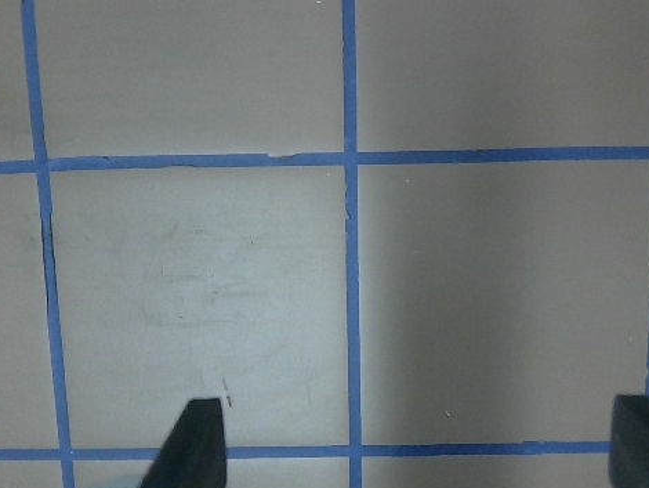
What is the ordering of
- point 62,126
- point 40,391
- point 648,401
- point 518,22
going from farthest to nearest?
point 40,391
point 62,126
point 518,22
point 648,401

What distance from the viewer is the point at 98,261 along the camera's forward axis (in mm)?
526

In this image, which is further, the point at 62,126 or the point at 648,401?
the point at 62,126

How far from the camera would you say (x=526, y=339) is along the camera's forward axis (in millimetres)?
506

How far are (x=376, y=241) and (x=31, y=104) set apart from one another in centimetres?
28.5

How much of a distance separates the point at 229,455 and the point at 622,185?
382 mm

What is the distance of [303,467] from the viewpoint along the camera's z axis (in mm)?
537

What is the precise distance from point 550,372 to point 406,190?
0.188 m

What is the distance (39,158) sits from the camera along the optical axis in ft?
1.699

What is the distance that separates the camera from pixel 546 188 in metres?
0.488

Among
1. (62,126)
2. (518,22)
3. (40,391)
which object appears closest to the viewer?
(518,22)

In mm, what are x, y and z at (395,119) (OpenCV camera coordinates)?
(54, -95, 490)

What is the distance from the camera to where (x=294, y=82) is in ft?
1.618

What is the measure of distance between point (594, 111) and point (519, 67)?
0.216 feet

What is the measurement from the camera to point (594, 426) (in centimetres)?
51.1

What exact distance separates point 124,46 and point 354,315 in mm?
270

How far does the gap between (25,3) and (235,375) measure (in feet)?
1.068

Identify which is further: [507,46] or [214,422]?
[507,46]

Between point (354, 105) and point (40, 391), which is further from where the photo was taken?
point (40, 391)

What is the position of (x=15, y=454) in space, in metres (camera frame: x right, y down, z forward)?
(-0.257, 0.176, 0.556)

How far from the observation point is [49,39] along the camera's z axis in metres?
0.504

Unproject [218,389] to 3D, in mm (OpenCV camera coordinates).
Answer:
(-86, 118, 533)

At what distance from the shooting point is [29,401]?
0.547 m
